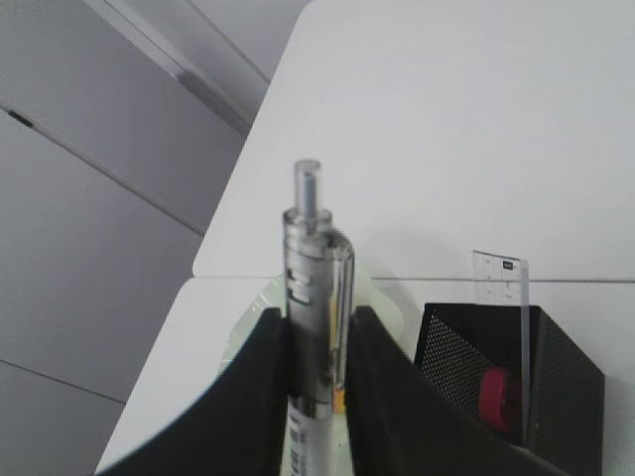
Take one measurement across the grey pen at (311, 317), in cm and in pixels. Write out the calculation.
Real size ≈ 1.4 cm
Edges: (289, 317), (348, 317)
Apparent size = 348 − 289 = 59 px
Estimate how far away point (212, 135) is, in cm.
136.4
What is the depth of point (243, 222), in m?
0.735
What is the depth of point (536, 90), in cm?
48.1
